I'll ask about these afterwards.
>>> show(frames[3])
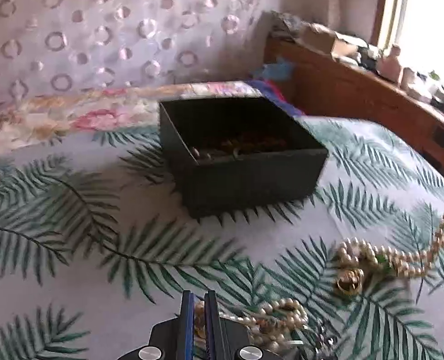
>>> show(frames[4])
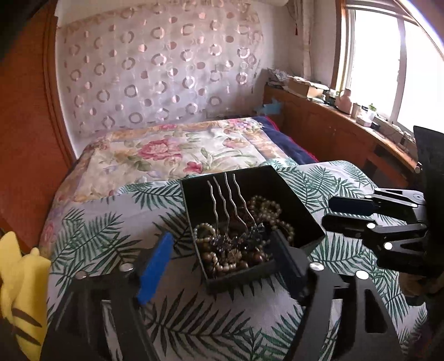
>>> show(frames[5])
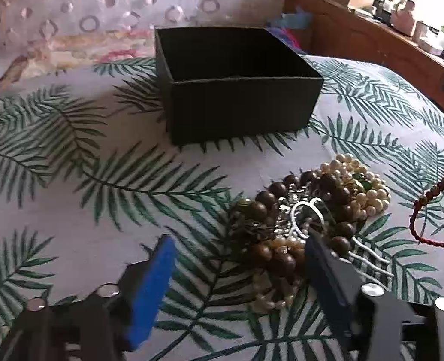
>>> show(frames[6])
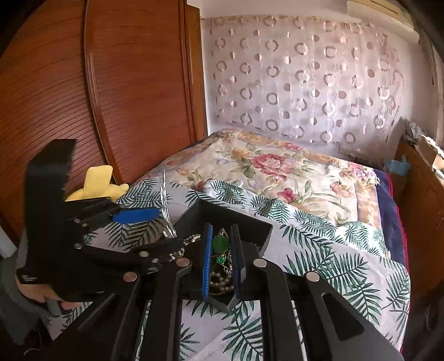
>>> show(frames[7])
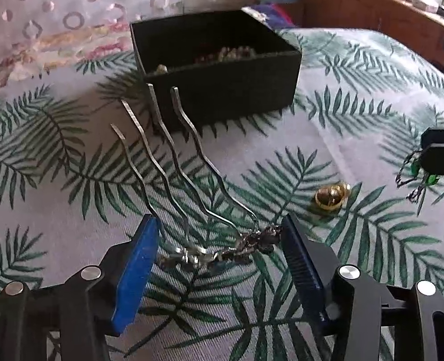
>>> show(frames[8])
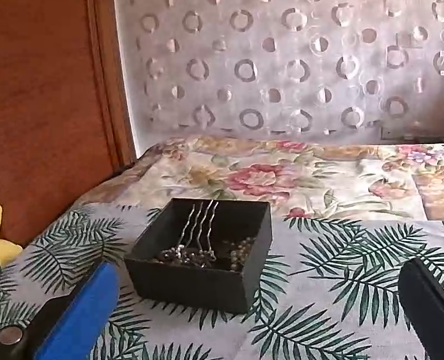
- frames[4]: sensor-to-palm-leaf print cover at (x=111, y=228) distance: 0.208m
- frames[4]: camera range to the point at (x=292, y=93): 1.515m
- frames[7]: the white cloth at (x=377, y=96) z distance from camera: 0.261m
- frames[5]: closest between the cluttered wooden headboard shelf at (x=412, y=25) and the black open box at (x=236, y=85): the black open box
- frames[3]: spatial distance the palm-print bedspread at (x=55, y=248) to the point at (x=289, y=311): 0.182m
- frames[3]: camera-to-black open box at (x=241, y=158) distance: 0.208m
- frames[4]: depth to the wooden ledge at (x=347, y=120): 1.009m
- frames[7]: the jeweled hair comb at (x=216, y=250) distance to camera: 0.155m
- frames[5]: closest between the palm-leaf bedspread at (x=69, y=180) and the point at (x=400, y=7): the palm-leaf bedspread at (x=69, y=180)
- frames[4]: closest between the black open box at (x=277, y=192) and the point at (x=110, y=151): the black open box at (x=277, y=192)
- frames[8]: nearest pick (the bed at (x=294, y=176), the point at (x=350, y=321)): the point at (x=350, y=321)
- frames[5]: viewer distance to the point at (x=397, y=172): 0.215m
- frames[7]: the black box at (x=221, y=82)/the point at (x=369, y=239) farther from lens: the black box at (x=221, y=82)
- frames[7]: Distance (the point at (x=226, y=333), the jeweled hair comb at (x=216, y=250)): 0.049m
